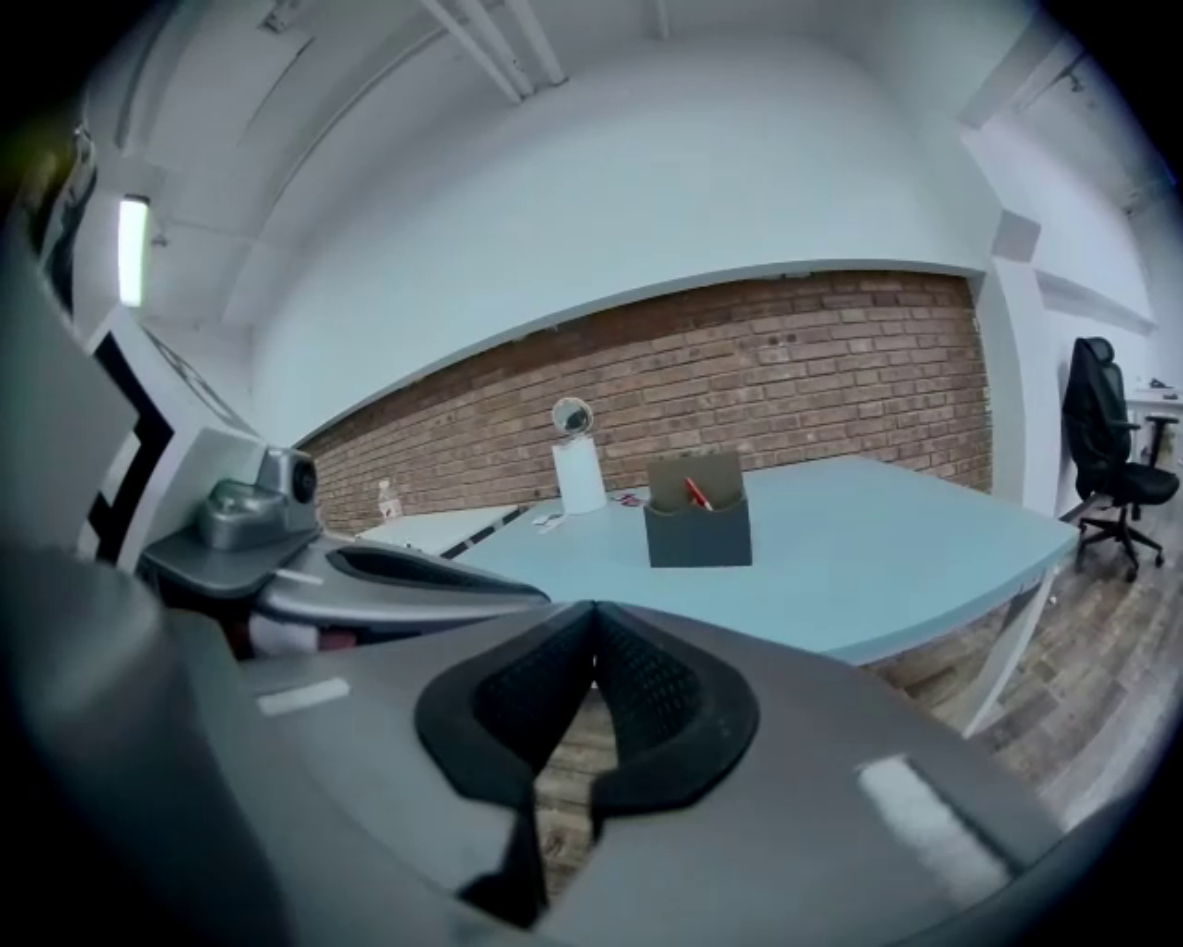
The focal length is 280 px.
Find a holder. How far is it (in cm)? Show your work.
Position in the image: (699, 526)
Edges: (644, 515), (747, 507)
Size in pixels = sqrt((747 - 644)^2 + (515 - 507)^2) = 103 px
Actual size: about 15.2 cm
Distance = focal length * actual size / size in pixels = 280 * 15.2 / 103 = 41.3 cm
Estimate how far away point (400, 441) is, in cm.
130.7
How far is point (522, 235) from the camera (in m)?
0.829
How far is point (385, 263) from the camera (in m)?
1.004
